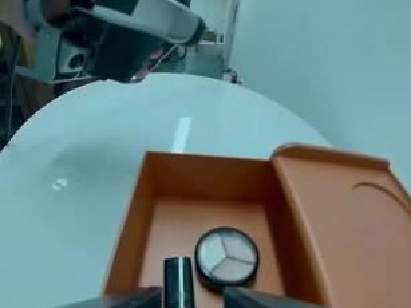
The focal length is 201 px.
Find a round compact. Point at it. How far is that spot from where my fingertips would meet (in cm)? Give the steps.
Where the fingertips would meet: at (182, 280), depth ≈ 10.7 cm
Round compact: at (228, 257), depth ≈ 14.5 cm
Ahead = object depth - fingertip depth = 14.5 - 10.7 = 3.8 cm
Right of the fingertips ≈ 3.2 cm
Down from the fingertips ≈ 0.1 cm
Total distance = √(ahead² + right² + down²) = √(3.8² + 3.2² + 0.1²) = 5.0 cm
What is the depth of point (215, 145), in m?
0.29
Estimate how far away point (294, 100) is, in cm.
56.3
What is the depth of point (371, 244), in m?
0.11
